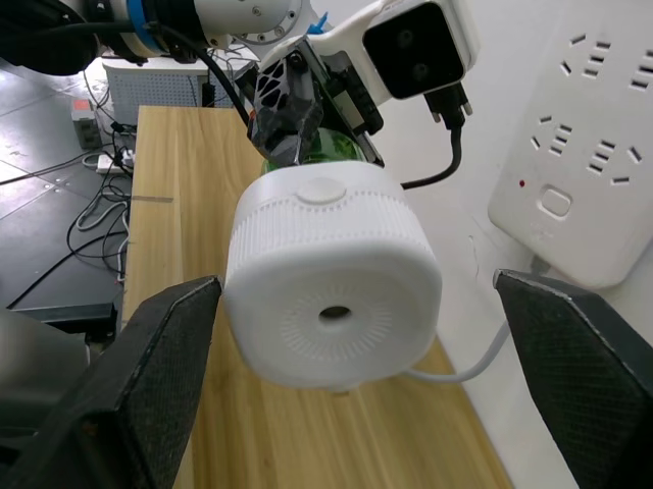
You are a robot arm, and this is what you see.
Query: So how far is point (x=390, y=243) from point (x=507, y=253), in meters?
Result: 0.274 meters.
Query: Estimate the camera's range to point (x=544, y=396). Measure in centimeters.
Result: 8.2 centimeters.
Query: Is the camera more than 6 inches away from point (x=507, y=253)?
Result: Yep.
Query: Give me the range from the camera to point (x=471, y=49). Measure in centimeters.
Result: 18.3 centimeters.
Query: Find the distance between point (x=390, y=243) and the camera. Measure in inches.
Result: 3.6 inches.
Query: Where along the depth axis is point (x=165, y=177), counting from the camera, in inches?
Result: 21.0 inches.
